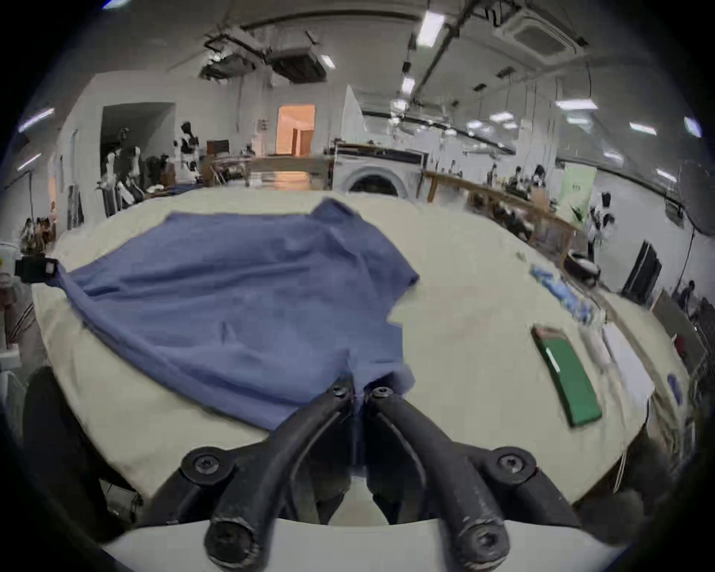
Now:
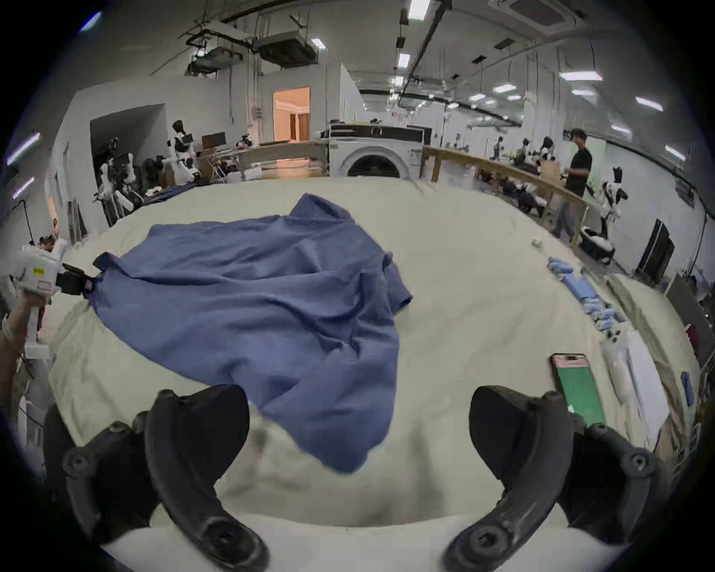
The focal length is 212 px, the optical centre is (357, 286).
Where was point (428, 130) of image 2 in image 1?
[425, 154]
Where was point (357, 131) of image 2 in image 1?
[361, 150]
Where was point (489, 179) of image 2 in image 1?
[481, 205]
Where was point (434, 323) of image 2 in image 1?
[435, 299]
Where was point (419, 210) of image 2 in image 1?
[417, 223]
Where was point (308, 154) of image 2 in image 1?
[312, 169]
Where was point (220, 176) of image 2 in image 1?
[220, 183]
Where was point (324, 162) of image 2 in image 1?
[326, 178]
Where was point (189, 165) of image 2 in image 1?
[192, 168]
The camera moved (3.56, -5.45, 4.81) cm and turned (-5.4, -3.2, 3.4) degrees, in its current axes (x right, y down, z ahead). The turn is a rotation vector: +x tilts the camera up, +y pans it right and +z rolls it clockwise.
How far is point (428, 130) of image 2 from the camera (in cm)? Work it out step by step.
In image 1: (425, 154)
Lens distortion: too large to triangulate
Depth by eye ≈ 576.8 cm
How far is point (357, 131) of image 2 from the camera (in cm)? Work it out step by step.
In image 1: (361, 150)
Lens distortion: too large to triangulate
Depth by eye ≈ 105.6 cm
